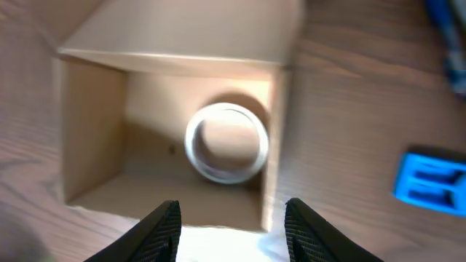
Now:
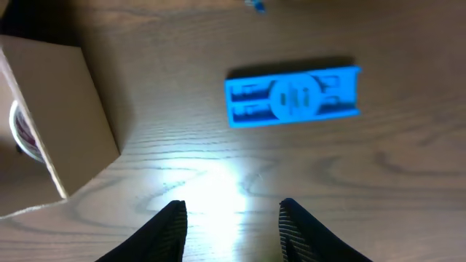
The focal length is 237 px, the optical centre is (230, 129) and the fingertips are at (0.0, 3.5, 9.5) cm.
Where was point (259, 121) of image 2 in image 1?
[431, 203]
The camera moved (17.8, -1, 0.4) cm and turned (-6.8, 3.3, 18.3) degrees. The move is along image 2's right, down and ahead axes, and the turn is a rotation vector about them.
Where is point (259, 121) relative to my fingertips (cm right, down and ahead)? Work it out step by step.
In image 1: (431, 203)
Lens distortion: small
Corrected for the turn = (431, 203) rotated by (6.8, -3.3, -18.3) degrees = (414, 111)
Disparity in x = 414 − 259 = 155 px
Pixels from centre = 414 − 230 = 184 px
Depth = (focal length × move right − pixels from centre × move ahead) / disparity = (237 × 17.8 − 184 × 0.4) / 155 = (4218.6 − 73.6) / 155 = 4145 / 155 = 26.7 cm
Right of the camera = (x − centre x) × depth / focal length = (259 − 230) × 26.7 / 237 = 3.3 cm
Down from the camera = (y − centre y) × depth / focal length = (121 − 129) × 26.7 / 237 = -0.9 cm
From the fingertips = (right, down, depth) − fingertips = (3.3, -0.9, 26.7) − (0.0, 3.5, 9.5) = (3.3, -4.4, 17.2) cm
Between the fingers? no
